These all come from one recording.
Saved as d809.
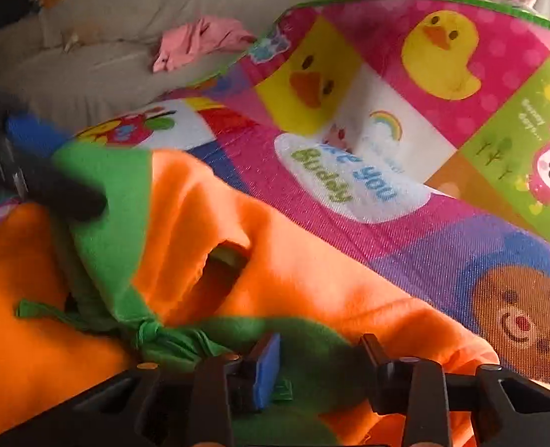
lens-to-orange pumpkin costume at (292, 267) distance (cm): 15.1
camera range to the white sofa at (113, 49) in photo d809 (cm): 122.3
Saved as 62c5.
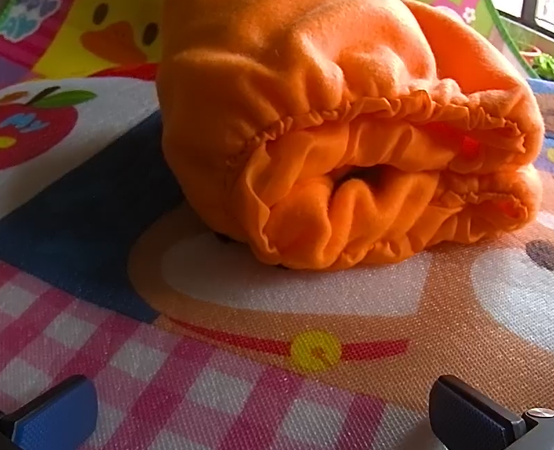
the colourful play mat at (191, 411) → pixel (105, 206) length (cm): 12.3
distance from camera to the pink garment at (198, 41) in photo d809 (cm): 93.4
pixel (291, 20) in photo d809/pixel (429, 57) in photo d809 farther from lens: pixel (291, 20) in photo d809
